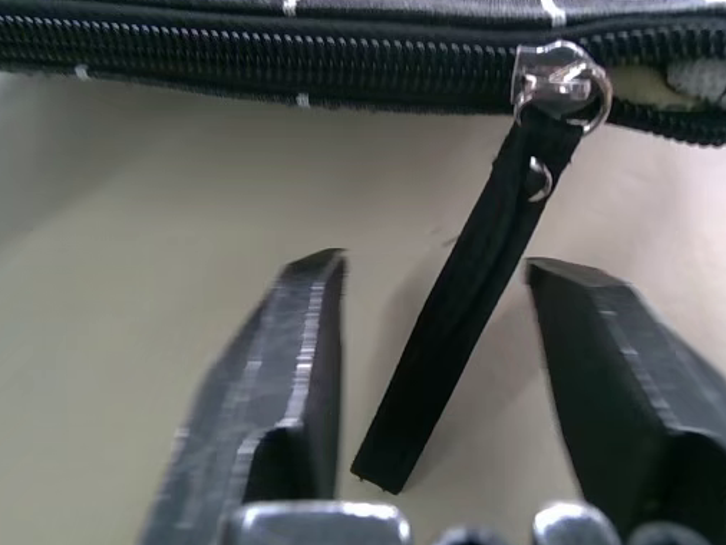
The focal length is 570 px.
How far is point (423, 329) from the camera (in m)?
0.094
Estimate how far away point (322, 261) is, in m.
0.089
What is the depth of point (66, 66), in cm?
10.1
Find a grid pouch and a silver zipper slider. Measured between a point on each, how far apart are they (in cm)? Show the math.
Grid pouch: pixel (564, 35), depth ~ 8.3 cm
Silver zipper slider: pixel (558, 79), depth ~ 8.1 cm
Difference in the image plane ~ 0.8 cm
Depth difference = 8.3 - 8.1 = 0.2 cm
Straight-line distance = sqrt(difference in the image plane**2 + depth difference**2) = sqrt(0.8**2 + 0.2**2) = 0.8 cm
